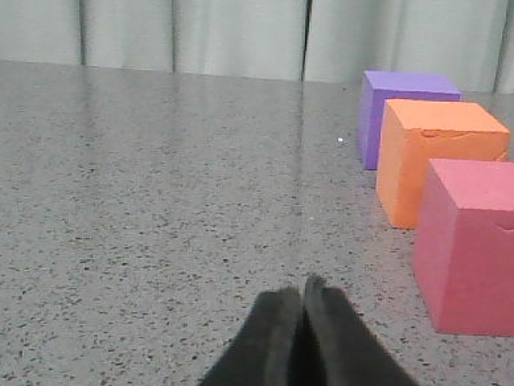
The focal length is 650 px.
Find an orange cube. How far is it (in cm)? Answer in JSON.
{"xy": [420, 131], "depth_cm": 35.6}
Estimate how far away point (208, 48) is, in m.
0.697
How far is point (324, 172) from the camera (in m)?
0.458
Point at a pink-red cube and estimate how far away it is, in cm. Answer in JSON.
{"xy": [508, 231], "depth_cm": 26.6}
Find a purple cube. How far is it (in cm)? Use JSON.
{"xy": [382, 85], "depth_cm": 45.3}
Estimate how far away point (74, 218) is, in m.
0.364
